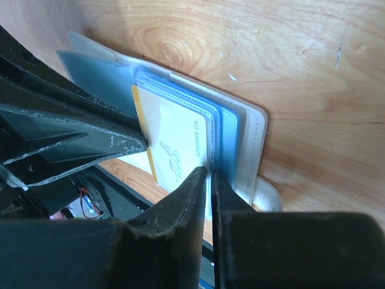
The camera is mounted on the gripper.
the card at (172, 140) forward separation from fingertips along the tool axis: 1.6 centimeters
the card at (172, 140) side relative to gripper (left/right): left
